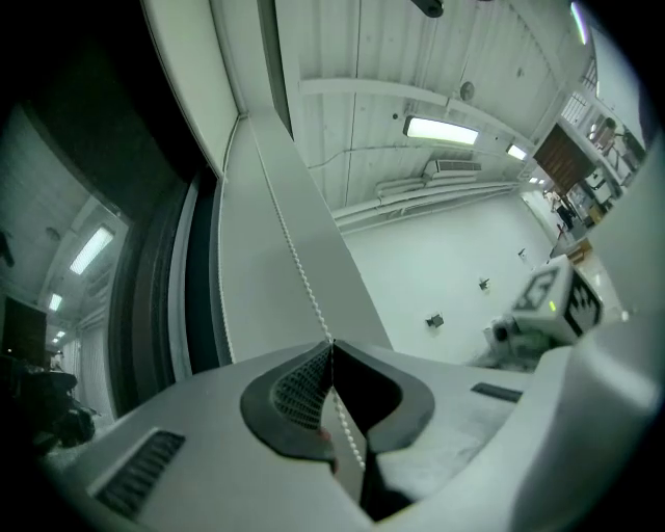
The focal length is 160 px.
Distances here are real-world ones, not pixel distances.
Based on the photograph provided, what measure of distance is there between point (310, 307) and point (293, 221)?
17.4cm

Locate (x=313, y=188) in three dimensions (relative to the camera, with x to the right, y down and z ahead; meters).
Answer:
(-0.046, -0.182, 0.343)

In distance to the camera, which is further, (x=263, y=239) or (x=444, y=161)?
(x=444, y=161)

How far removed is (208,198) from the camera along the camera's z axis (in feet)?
0.931

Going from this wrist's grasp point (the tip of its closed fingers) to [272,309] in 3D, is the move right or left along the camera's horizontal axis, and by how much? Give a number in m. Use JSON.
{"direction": "left", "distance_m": 0.103}

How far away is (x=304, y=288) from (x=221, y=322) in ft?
0.464

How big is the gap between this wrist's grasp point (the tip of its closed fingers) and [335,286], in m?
0.144

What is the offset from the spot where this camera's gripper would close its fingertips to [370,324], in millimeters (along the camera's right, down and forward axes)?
(49, 36, 118)

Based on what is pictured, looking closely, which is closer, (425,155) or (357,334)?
(357,334)

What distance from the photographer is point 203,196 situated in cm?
28.5

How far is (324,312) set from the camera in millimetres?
236

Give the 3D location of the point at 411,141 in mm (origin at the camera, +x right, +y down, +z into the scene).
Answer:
(1114, -1767, 1737)

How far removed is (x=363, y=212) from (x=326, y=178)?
70.6 centimetres

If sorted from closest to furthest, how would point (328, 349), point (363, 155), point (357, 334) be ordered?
point (328, 349) < point (357, 334) < point (363, 155)

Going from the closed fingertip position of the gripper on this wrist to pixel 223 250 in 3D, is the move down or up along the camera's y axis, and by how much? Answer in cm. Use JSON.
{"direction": "up", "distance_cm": 8.4}

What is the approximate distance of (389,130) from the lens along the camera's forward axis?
153.6 centimetres

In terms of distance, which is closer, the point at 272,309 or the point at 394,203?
the point at 272,309

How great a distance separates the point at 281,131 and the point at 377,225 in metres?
2.231

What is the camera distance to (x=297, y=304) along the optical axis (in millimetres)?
239

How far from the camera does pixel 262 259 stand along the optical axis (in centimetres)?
26.9

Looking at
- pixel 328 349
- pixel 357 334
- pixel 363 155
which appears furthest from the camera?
pixel 363 155

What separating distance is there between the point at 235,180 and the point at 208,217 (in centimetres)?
18.3

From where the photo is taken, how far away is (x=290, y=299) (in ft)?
0.792

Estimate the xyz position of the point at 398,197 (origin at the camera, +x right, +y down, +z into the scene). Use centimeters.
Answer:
(98.8, -103.9, 216.6)

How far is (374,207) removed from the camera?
2.162 meters

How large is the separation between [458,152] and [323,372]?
373.9 cm

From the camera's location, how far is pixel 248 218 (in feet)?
1.015
